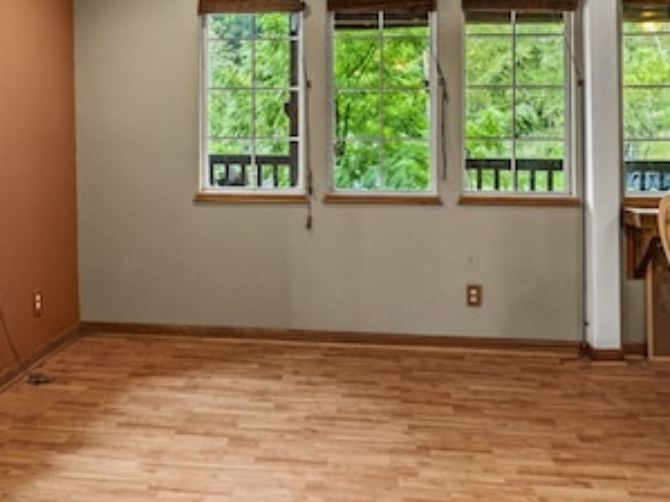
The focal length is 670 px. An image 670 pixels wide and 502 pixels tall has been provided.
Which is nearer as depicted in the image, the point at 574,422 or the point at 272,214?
the point at 574,422

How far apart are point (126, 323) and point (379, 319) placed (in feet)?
5.00

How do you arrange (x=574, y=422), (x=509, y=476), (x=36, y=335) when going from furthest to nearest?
(x=36, y=335), (x=574, y=422), (x=509, y=476)

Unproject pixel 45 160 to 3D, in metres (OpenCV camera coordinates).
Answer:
(-1.60, -0.50, 3.56)

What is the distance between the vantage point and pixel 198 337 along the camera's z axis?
160 inches

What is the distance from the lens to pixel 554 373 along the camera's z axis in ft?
11.9

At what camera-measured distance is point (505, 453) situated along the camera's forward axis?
2.70 metres

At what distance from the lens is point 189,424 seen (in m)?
2.85

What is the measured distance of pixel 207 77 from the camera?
3926 mm

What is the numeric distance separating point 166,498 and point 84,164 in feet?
7.75

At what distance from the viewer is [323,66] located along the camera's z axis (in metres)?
3.84

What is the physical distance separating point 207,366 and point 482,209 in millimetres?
1750

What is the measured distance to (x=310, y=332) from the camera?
402cm

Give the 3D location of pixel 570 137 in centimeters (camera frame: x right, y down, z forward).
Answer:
(132, -66, 388)

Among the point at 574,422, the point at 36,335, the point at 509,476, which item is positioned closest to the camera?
the point at 509,476

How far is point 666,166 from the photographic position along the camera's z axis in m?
3.91

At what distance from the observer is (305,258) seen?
3.98 meters

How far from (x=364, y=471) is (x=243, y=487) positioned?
436 mm

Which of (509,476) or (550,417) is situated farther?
(550,417)

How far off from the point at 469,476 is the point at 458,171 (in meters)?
1.85

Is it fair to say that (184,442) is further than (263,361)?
No

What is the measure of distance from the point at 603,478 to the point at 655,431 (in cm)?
56

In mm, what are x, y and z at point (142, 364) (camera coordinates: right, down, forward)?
(-1027, 584, 3574)
